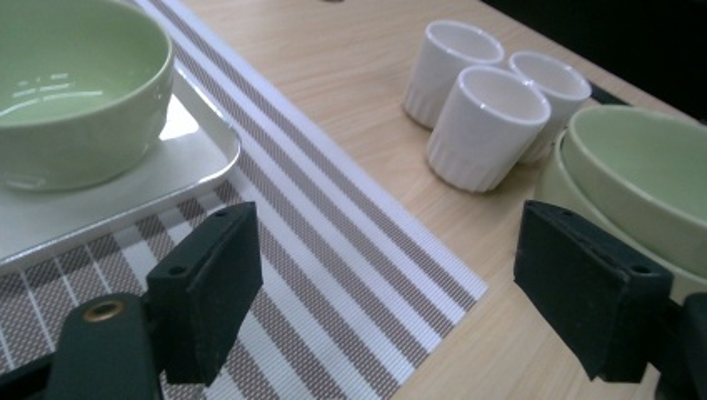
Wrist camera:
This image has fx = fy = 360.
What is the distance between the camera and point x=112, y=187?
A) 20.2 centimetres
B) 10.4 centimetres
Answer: A)
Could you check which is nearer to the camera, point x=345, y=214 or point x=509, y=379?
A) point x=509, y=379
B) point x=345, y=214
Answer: A)
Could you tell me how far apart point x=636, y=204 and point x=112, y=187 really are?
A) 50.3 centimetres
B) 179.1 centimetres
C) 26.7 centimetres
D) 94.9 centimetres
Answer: C)
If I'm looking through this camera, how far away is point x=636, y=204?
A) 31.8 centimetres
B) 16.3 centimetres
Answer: B)
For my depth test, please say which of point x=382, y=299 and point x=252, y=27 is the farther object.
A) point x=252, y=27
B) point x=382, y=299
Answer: A)
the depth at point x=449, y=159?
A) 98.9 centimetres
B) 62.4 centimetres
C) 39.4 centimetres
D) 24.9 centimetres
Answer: D)
